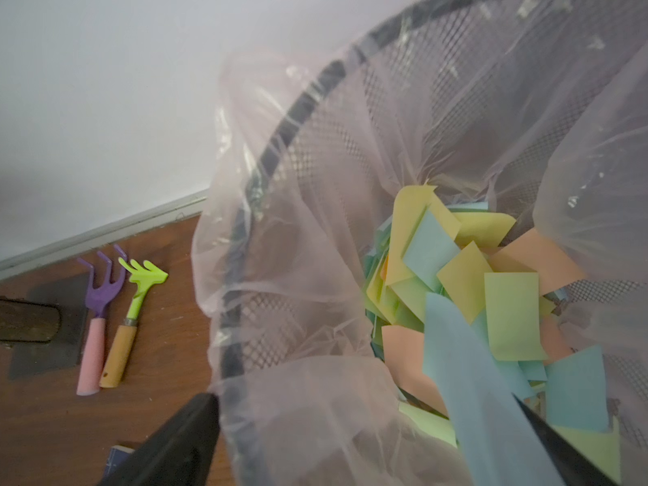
(1) Please compute the straight-line distance between the point at (450, 155) and the point at (26, 393). [m]
Solution: 0.70
(2) checking depth order, the point at (72, 451) or the point at (450, 155) nearer the camera?
Solution: point at (450, 155)
(3) The point at (151, 286) is how far from the point at (72, 451)? [m]
Solution: 0.23
(4) For this image, determine the depth of the point at (441, 145). [m]
Solution: 0.20
(5) Distance from camera to the point at (170, 120): does it exceed 0.7 metres? Reply YES or NO.
Solution: NO
(6) the depth at the point at (151, 286)? [m]
Solution: 0.47
(7) What is the true 3D distance from the point at (552, 39) to the point at (170, 120)? [m]
Solution: 0.40
(8) From this vantage point, how far off is the point at (26, 393)? [m]
Solution: 0.47
